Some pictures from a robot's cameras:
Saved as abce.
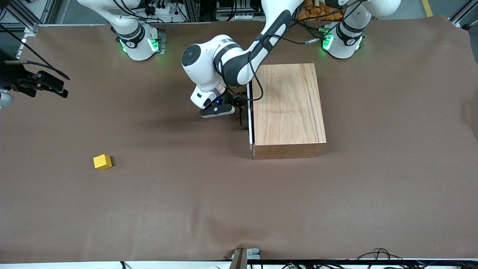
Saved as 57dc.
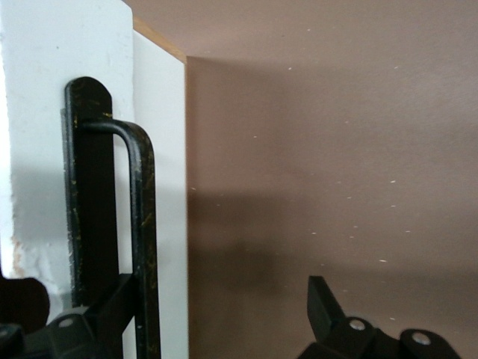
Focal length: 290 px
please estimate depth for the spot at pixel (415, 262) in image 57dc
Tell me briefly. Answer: Roughly 24.8 cm.
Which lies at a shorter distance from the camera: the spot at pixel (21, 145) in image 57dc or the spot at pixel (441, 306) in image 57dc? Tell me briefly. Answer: Should be the spot at pixel (21, 145) in image 57dc.
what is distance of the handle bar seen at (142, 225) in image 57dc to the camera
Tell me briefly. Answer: 13.3 cm from the camera.
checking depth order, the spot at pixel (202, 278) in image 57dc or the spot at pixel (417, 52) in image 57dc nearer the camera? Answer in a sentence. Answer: It's the spot at pixel (417, 52) in image 57dc.
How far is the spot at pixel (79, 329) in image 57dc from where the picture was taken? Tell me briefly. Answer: Depth: 10.0 cm.
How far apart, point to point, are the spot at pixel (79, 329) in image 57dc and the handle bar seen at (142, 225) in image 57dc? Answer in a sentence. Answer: My estimate is 4.7 cm.
